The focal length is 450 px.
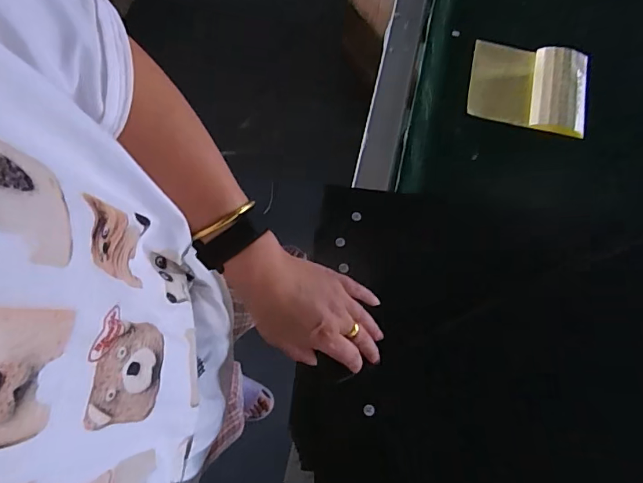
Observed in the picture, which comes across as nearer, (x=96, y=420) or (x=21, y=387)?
(x=21, y=387)

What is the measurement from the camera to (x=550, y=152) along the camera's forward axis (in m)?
0.592

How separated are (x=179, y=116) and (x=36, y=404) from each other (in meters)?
0.223

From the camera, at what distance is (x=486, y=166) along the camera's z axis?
0.592m

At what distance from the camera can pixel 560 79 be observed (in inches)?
24.91

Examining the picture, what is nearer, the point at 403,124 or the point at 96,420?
the point at 96,420

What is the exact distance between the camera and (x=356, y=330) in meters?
0.424

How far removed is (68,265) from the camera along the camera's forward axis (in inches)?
7.98

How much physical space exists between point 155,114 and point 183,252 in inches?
4.04

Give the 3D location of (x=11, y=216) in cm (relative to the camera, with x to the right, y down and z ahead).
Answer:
(-12.4, -1.0, 18.2)

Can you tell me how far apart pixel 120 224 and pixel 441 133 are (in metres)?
0.475

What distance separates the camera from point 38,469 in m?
0.191

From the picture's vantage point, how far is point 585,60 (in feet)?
2.090

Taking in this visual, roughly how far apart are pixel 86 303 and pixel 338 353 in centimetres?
24.3

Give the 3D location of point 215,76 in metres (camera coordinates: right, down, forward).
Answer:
(-0.381, -0.591, 1.629)

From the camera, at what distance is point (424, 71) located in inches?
25.54

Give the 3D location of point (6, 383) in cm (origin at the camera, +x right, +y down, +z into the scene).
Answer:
(-12.5, 5.6, 18.0)

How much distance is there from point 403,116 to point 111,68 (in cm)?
41.4

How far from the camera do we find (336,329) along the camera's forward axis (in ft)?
1.326

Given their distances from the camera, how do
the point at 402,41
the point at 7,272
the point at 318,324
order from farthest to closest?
the point at 402,41, the point at 318,324, the point at 7,272

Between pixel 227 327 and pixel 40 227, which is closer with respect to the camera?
pixel 40 227

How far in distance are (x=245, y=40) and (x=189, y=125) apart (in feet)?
4.826

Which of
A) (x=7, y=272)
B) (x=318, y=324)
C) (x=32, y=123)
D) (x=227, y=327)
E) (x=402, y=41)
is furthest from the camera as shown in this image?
(x=402, y=41)
